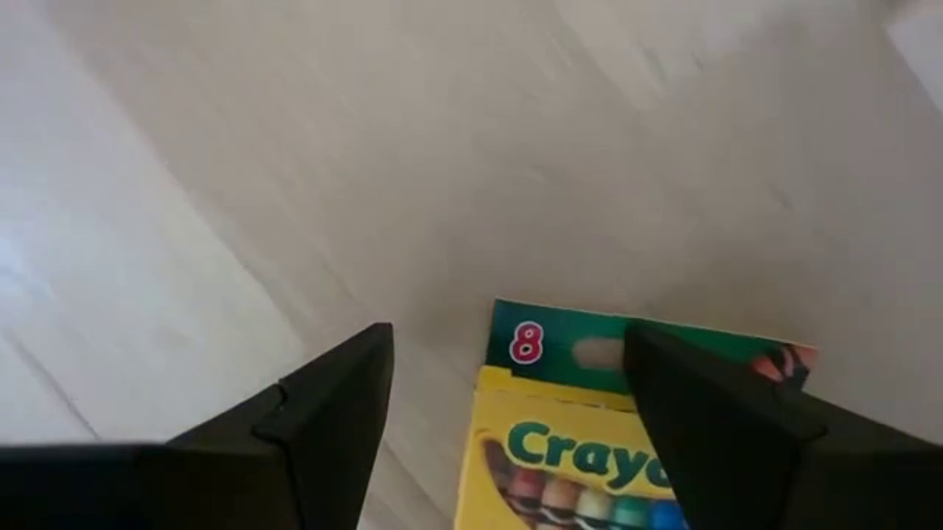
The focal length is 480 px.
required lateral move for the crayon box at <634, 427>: right
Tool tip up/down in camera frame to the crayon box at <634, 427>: down
